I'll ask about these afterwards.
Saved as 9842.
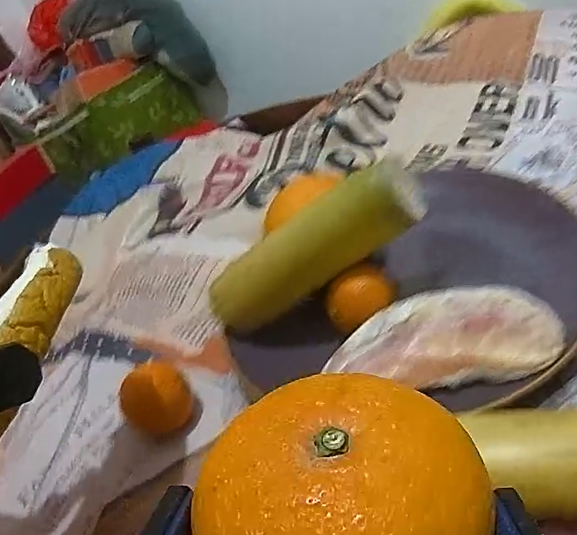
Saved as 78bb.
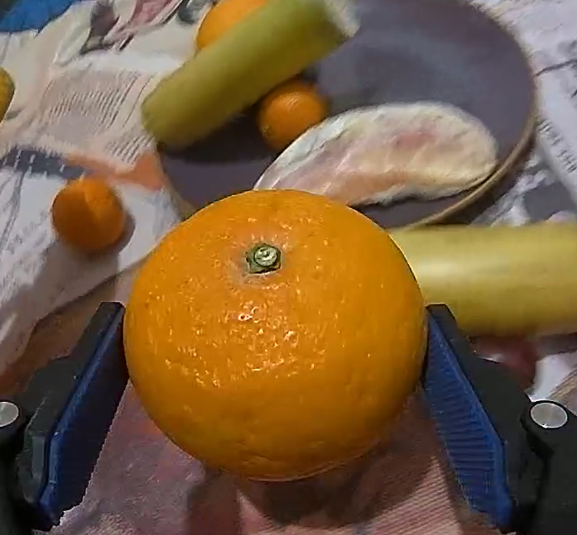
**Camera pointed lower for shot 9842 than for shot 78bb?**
no

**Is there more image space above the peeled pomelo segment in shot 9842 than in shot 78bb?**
yes

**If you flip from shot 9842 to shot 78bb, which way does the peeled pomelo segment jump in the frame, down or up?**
up

